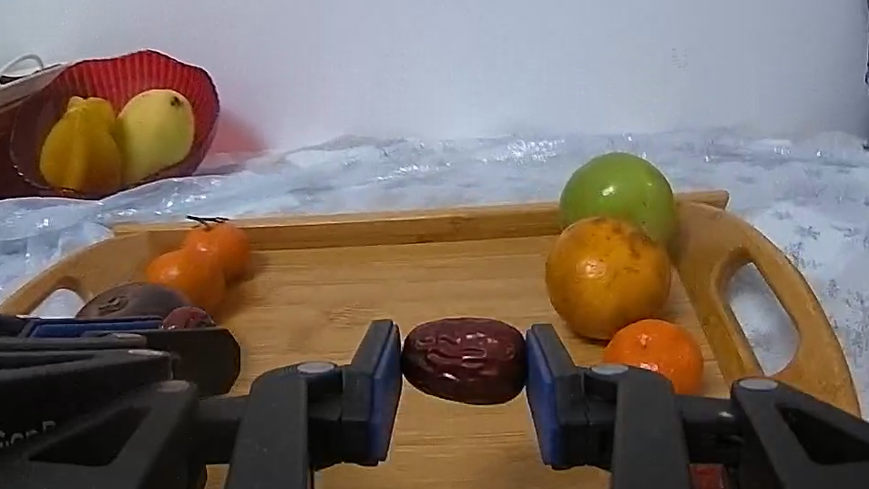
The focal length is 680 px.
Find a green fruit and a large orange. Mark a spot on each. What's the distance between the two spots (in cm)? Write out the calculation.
Green fruit: pixel (617, 189), depth: about 30.7 cm
Large orange: pixel (608, 278), depth: about 25.7 cm
Offset across the image: about 3.6 cm
Depth offset = 30.7 - 25.7 = 5.0 cm
Distance = sqrt(offset across the image^2 + depth offset^2) = sqrt(3.6^2 + 5.0^2) = 6.2 cm
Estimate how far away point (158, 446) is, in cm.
7.1
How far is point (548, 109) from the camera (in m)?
0.709
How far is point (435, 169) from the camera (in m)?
0.547
